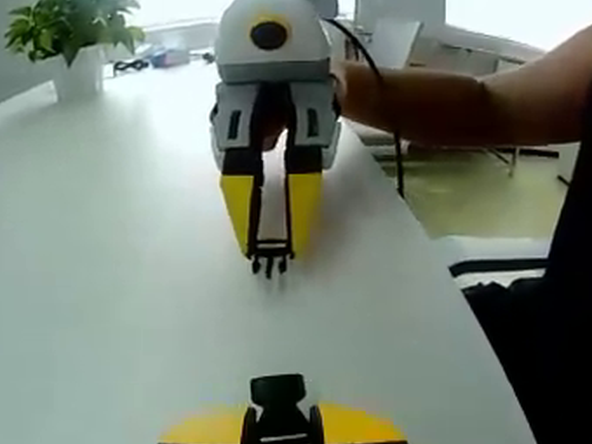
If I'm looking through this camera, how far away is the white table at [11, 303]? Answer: The white table at [11, 303] sits about 18.3 cm away.
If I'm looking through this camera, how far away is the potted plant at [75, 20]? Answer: The potted plant at [75, 20] sits about 64.7 cm away.
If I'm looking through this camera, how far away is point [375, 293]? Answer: Point [375, 293] sits about 20.1 cm away.
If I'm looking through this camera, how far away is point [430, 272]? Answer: Point [430, 272] sits about 21.5 cm away.
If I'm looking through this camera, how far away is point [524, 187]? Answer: Point [524, 187] sits about 205.1 cm away.
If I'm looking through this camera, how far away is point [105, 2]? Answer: Point [105, 2] sits about 69.0 cm away.
